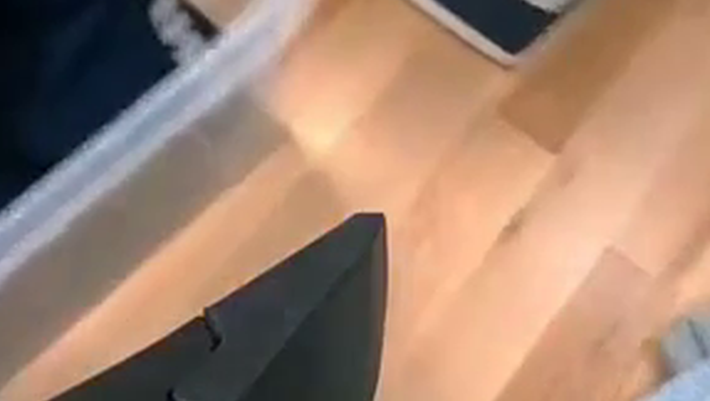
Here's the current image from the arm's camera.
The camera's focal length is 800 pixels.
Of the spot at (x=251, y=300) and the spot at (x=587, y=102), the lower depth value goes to the spot at (x=251, y=300).
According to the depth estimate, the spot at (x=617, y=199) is 15.6 inches from the camera.
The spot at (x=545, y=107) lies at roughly 16.2 inches from the camera.
